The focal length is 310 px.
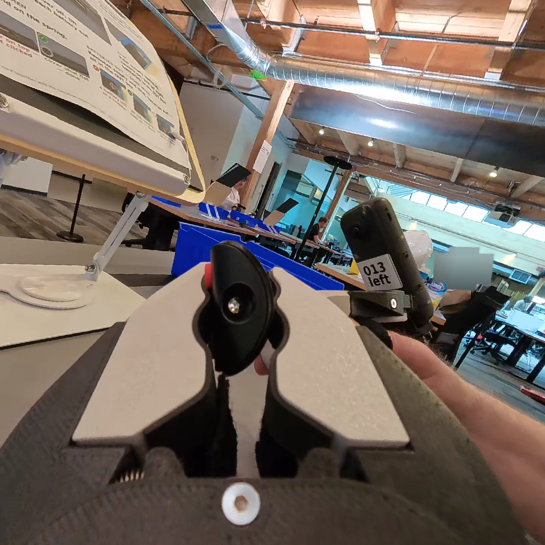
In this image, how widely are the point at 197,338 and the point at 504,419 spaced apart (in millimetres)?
280

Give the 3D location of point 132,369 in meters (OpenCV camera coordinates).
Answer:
(-0.036, 0.025, 0.072)

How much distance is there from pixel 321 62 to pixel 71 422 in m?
4.819

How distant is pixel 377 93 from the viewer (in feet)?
12.595

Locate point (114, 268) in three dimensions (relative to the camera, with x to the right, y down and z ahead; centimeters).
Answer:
(-27.0, -0.6, 49.1)

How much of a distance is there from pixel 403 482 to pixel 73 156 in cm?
30.6

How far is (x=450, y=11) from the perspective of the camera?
11.515ft

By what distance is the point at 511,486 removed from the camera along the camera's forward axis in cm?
24.5

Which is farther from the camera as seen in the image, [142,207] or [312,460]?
[142,207]

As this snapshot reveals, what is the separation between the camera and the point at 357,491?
0.050 meters

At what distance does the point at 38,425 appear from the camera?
57mm

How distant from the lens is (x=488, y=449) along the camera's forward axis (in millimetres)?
250

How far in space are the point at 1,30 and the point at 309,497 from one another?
14.41 inches

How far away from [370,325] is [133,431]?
16.7 cm

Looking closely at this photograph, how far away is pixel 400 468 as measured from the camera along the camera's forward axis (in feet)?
0.189

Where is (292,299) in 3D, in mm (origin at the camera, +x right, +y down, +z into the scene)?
(6, 10, 104)

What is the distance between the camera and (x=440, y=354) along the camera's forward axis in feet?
7.276

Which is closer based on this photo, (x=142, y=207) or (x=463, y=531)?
(x=463, y=531)

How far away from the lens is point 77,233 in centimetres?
318.3

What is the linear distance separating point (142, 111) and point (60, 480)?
1.320 feet
